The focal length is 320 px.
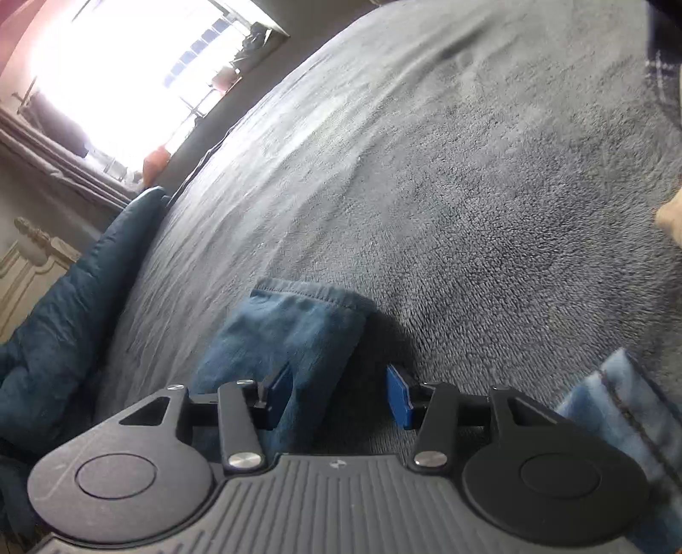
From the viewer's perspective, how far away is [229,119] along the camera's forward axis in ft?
5.499

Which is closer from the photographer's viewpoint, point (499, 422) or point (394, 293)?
point (499, 422)

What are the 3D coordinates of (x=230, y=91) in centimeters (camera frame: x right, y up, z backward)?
(-66.8, 123.7, -156.4)

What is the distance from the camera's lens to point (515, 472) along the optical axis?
0.161 ft

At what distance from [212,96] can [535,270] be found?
2521mm

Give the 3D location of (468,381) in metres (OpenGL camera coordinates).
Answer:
(0.053, -0.036, -0.121)

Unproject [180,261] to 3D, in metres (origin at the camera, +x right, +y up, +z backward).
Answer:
(-0.294, 0.061, -0.532)

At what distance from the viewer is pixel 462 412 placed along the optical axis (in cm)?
8.1

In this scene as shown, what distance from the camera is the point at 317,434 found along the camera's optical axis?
5.56 inches

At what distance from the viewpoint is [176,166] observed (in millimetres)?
1761

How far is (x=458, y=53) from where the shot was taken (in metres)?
0.264

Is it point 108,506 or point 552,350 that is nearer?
point 108,506

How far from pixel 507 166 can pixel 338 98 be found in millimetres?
347

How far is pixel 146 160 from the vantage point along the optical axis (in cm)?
168.1

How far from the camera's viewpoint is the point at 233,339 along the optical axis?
0.186 metres

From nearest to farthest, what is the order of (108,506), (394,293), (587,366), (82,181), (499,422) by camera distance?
1. (108,506)
2. (499,422)
3. (587,366)
4. (394,293)
5. (82,181)

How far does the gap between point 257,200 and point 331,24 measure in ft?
5.773

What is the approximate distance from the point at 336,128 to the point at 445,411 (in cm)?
36.2

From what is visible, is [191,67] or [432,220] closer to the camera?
[432,220]

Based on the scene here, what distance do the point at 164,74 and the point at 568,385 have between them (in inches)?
110.33

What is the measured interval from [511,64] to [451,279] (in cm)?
22.4

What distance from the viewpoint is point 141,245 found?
965mm

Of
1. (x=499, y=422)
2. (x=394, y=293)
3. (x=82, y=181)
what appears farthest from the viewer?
(x=82, y=181)
